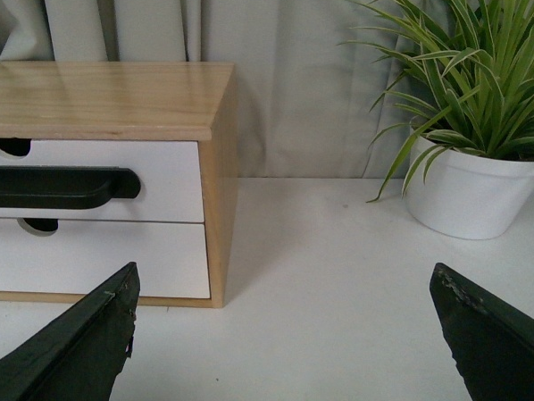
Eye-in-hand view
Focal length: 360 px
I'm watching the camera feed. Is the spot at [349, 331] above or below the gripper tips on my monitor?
below
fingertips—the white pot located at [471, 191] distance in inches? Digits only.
17.7
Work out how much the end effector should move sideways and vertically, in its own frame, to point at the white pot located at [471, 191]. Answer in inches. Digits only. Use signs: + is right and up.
10.9, -6.2
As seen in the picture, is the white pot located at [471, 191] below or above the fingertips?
above
